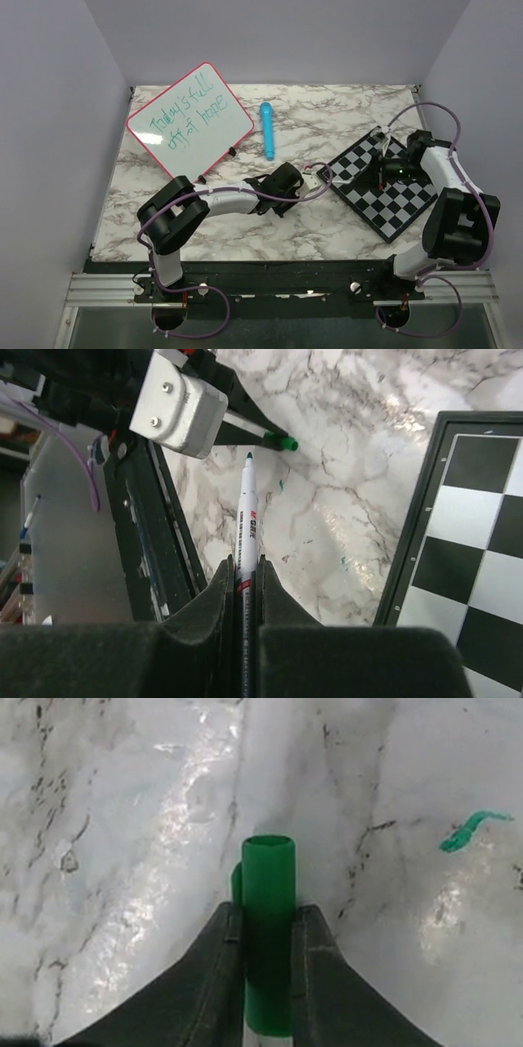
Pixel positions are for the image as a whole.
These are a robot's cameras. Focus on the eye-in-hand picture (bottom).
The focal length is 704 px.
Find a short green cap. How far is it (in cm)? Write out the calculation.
Pixel: (266, 877)
Endpoints: (265, 834), (265, 1035)
Span in pixels = 1035 - 834 = 201 px
Real span ≈ 4.2 cm
Depth = focal length * real span / span in pixels = 704 * 4.2 / 201 = 14.7 cm
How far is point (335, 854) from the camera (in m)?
0.15
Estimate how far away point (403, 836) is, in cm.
14.8
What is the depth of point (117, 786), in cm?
14.8
